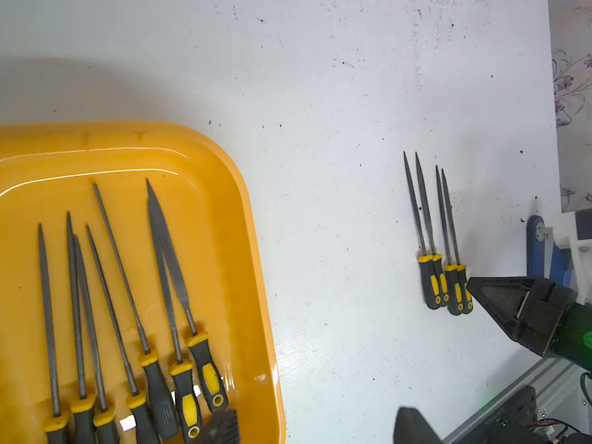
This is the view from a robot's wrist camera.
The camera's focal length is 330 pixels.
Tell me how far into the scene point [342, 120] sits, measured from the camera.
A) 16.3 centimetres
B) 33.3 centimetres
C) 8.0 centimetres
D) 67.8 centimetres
B)
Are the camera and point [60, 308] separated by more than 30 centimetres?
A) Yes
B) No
B)
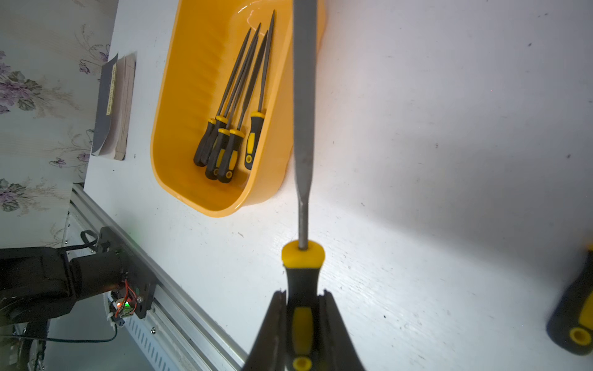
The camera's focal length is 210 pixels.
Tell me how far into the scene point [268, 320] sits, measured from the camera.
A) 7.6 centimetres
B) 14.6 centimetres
A)
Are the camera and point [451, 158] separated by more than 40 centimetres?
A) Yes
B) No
B)
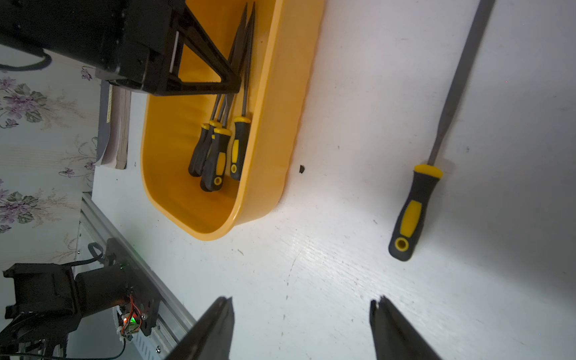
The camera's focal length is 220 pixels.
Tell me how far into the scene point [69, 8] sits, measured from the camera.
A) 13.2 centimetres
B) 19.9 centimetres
A)
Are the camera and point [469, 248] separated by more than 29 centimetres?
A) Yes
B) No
B)
